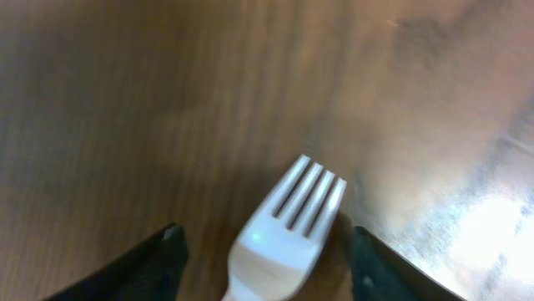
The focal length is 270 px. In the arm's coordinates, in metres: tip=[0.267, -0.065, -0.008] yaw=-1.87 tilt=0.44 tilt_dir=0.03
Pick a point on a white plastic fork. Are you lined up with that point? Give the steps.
White plastic fork: at (287, 221)
Spot straight below the gripper: (265, 244)
Offset right in the picture ≈ 0.008 m
Offset up in the picture ≈ 0.008 m
Picture right, in the arm's axes = (cos(yaw), sin(yaw)) = (cos(-1.87), sin(-1.87)) = (-0.295, -0.956)
Picture up, in the arm's axes = (-sin(yaw), cos(yaw)) = (0.956, -0.295)
Move = offset right · picture right + offset up · picture up = 0.008 · (-0.295, -0.956) + 0.008 · (0.956, -0.295) = (0.005, -0.010) m
New position = tip + move = (0.267, -0.065) + (0.005, -0.010) = (0.272, -0.075) m
Length of the move = √(0.005² + (-0.010)²) = 0.011 m
Lined up (within 0.02 m)? 0.011 < 0.02, so yes
